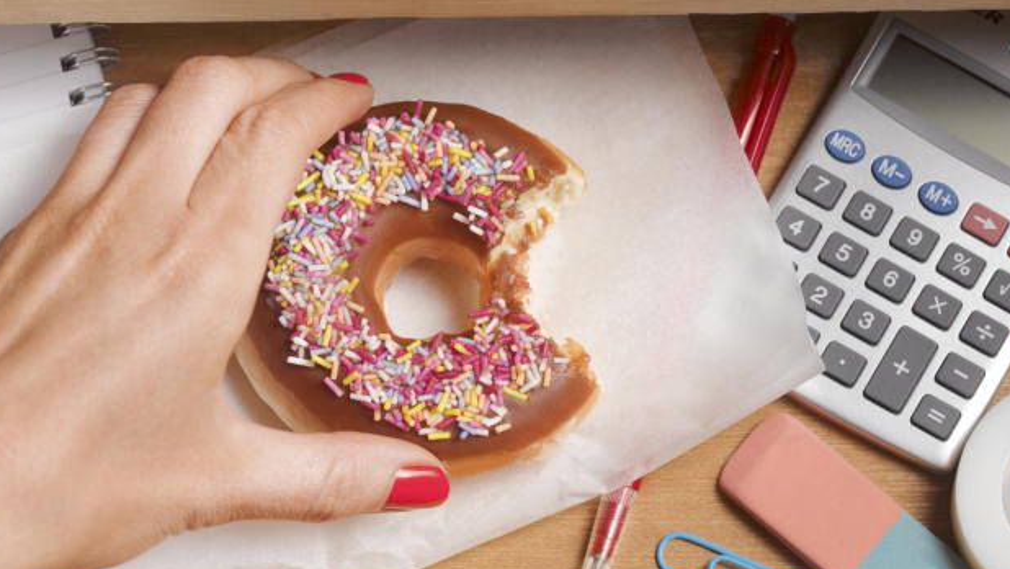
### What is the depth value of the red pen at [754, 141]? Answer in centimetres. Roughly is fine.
55 centimetres

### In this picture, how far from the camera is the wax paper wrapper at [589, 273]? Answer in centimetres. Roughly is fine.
54 centimetres

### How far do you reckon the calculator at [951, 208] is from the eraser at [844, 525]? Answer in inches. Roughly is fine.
3 inches

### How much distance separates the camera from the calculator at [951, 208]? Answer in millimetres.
541 millimetres

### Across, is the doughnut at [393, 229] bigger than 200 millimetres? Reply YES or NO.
NO

